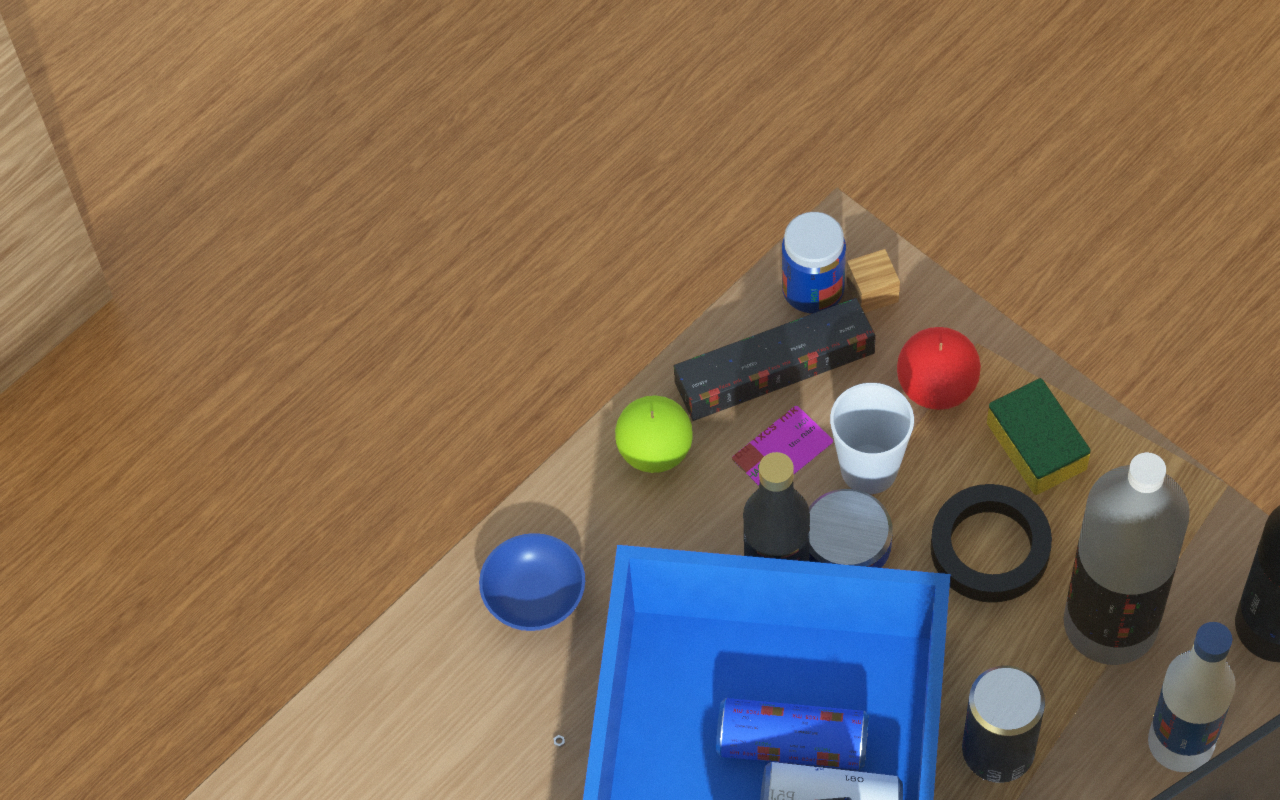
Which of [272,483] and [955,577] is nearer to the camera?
[955,577]

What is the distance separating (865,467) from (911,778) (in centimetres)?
29.2

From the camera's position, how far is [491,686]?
107.12 inches

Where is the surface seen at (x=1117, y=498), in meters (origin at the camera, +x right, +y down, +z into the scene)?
(0.404, 0.083, 2.483)

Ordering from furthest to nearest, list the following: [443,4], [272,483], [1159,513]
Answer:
[443,4] > [272,483] > [1159,513]

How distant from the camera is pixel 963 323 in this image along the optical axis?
288.3 cm

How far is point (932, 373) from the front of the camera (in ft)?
9.12

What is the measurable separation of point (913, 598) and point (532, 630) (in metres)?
0.35

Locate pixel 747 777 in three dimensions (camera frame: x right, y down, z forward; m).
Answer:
(0.097, 0.342, 2.664)

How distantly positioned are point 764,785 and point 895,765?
143 mm

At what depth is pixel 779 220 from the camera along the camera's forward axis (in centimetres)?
384.8

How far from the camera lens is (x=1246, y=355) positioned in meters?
3.72

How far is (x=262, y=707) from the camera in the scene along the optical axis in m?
3.55

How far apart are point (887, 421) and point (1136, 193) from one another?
118.1cm

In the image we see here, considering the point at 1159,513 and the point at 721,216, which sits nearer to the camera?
the point at 1159,513

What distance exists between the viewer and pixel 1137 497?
8.094ft

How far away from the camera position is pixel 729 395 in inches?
111.31
